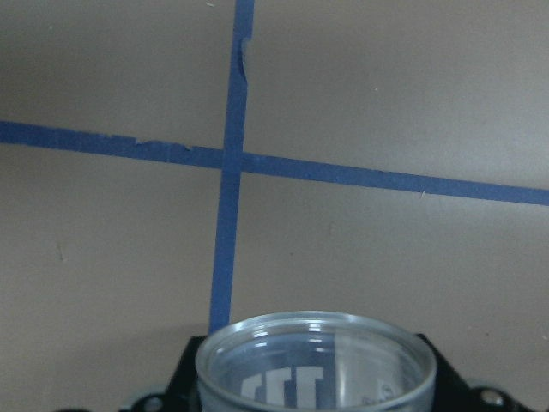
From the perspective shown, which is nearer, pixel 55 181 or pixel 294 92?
pixel 55 181

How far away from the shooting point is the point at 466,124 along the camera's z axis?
0.237m

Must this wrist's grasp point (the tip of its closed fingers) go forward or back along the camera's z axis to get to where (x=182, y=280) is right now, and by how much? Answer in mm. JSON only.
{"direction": "forward", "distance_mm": 30}

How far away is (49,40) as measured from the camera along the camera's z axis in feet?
0.595

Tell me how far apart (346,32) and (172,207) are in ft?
0.441

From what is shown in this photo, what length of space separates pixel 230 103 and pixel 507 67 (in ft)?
0.582

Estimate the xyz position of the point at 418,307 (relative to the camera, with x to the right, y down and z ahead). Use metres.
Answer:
(0.080, 0.056, 0.223)

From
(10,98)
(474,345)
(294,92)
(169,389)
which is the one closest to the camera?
(169,389)

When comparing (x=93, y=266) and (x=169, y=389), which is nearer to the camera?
(x=169, y=389)

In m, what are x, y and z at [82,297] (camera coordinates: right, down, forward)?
(-0.087, 0.040, 0.179)

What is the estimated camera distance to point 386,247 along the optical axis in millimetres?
220

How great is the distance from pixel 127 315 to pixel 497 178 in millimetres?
222

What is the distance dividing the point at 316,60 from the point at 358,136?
0.047 metres

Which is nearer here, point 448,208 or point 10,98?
point 10,98

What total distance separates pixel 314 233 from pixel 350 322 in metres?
0.049

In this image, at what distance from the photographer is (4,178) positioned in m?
0.174

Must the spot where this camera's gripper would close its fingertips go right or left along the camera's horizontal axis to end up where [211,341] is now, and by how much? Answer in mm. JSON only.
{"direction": "left", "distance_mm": 39}

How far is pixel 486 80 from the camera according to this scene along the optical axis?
243mm

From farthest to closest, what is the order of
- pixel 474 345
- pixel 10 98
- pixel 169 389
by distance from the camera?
pixel 474 345 > pixel 10 98 > pixel 169 389

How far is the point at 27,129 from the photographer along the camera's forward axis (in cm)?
17.7

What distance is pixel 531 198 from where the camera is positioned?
24.7cm

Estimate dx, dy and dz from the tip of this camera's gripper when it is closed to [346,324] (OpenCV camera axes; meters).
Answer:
(0.020, -0.005, 0.021)

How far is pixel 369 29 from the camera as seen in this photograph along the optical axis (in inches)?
8.82

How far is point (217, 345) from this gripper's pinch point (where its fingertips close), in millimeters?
41

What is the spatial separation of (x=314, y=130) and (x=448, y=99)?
8.7 centimetres

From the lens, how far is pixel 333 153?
21.4 cm

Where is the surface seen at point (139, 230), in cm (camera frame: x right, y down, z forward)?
(-6.4, 1.1, 18.7)
